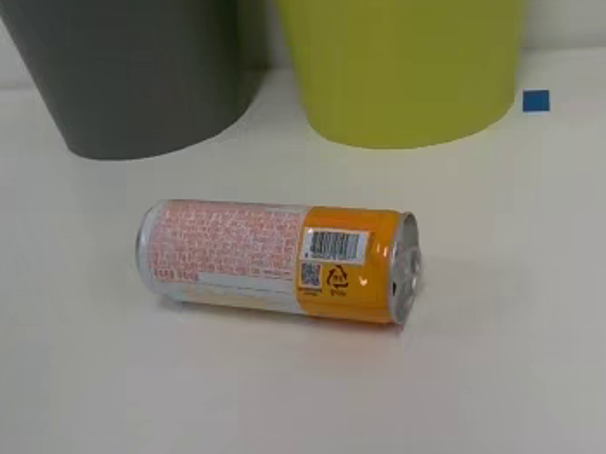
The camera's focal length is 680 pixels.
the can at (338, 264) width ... 5.0 cm
